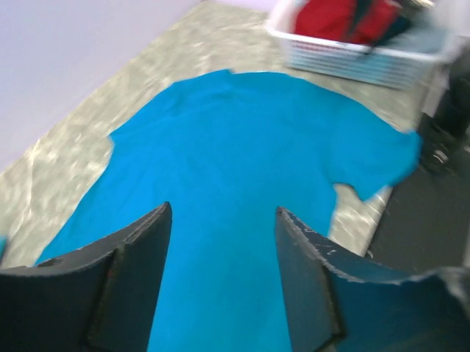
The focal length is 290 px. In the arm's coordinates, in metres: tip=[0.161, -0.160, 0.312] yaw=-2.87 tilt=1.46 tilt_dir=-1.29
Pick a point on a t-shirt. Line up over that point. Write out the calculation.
T-shirt: at (229, 146)
Where the gripper would land: (253, 309)
Gap right in the image ≈ -0.039 m
Gap up in the image ≈ 0.292 m
Image right, in the arm's axes = (cos(yaw), sin(yaw)) = (cos(-2.87), sin(-2.87)) = (-0.963, -0.268)
Image up, in the arm's axes = (-sin(yaw), cos(yaw)) = (0.268, -0.963)
Move = gap right × image right + gap up × image up = -0.039 × (-0.963, -0.268) + 0.292 × (0.268, -0.963) = (0.116, -0.271) m
Goal = tip + move = (0.161, -0.160) + (0.116, -0.271) = (0.277, -0.431) m
Length of the move = √(0.116² + (-0.271)²) = 0.295 m
Lined up to begin with (within 0.02 m)? 0.295 ≥ 0.02, so no
